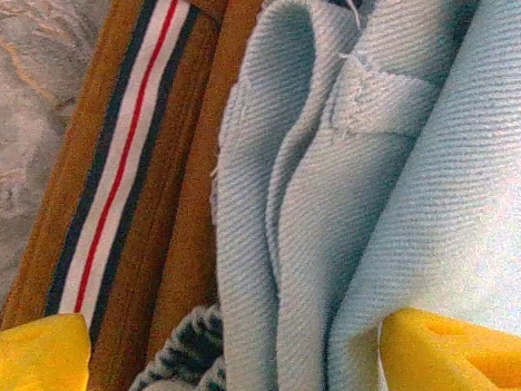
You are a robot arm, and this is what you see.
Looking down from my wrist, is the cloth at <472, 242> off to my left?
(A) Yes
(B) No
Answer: (B)
